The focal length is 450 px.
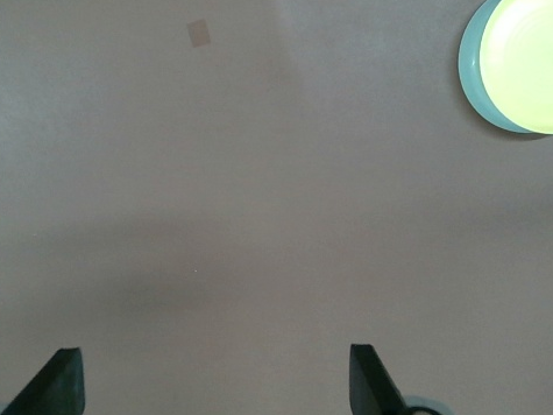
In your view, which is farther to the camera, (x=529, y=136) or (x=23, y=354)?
(x=23, y=354)

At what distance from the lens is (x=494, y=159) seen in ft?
1.90

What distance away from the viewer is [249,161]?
22.50 inches

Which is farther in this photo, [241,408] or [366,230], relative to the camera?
[241,408]

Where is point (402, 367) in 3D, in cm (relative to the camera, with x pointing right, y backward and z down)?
(16.8, -62.9, 21.5)

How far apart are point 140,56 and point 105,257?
0.27 metres

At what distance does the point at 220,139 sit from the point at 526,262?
425 millimetres

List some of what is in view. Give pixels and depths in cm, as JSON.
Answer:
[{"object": "green plate", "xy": [552, 53], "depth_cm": 53.5}]

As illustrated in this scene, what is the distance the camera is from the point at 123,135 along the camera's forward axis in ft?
1.84

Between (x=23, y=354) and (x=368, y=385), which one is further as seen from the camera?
(x=23, y=354)

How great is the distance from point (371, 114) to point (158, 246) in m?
0.32

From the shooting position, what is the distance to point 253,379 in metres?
0.63

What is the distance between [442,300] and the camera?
612 mm

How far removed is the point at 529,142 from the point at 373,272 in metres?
0.25

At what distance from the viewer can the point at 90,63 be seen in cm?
54.4

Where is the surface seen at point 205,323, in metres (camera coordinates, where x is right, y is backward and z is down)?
(-0.096, -0.612, 0.156)

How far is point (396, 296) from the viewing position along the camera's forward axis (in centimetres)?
61.0

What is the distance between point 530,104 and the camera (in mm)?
547
